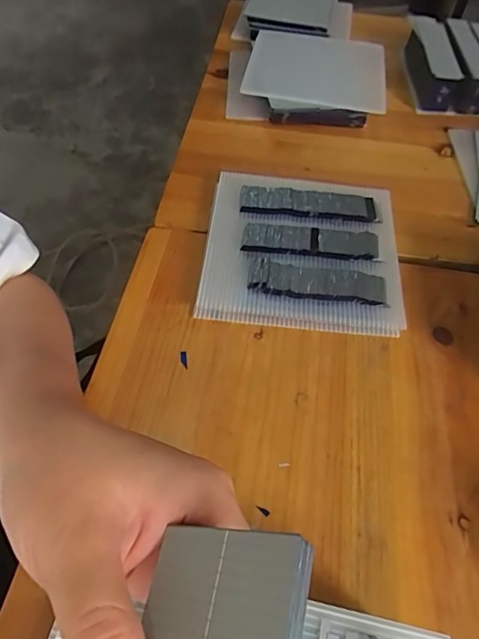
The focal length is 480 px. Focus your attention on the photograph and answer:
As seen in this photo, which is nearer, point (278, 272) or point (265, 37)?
point (278, 272)

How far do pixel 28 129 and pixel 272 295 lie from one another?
1.826 metres

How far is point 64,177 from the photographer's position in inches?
68.80

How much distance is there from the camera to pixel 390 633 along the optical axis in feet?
0.662

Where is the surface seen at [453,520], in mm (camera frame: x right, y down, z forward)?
(130, 122, 286)

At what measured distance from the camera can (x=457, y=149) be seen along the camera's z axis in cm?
50.8

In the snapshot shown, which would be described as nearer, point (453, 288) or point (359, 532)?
point (359, 532)

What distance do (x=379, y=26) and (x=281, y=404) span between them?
642 mm

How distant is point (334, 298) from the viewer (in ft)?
1.199

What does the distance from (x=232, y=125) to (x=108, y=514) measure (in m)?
0.452

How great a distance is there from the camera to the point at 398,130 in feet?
1.744

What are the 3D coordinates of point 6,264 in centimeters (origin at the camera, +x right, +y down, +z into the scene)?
(-16.2, -3.9, 34.2)

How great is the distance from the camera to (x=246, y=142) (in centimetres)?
50.1

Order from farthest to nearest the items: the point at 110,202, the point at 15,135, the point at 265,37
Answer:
the point at 15,135
the point at 110,202
the point at 265,37

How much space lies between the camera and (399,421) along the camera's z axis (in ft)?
1.062

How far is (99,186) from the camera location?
5.390 feet

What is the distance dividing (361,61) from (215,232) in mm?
354

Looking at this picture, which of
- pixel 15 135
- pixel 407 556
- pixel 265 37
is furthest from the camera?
pixel 15 135

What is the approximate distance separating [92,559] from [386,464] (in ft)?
0.700

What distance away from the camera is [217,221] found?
1.377 ft

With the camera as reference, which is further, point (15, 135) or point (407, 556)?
point (15, 135)

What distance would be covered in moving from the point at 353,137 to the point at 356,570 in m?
0.427

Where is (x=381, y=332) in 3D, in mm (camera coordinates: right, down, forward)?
(109, 9, 360)
